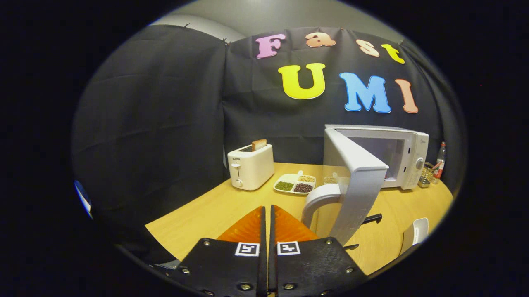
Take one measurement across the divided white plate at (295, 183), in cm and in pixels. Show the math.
Real span ≈ 15.4 cm
Edges: (277, 179), (316, 184)
Span in the image = √((316 - 277)² + (184 - 179)²) = 39 px
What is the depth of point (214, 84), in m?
0.752
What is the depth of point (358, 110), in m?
0.649
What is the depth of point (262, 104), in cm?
82.3
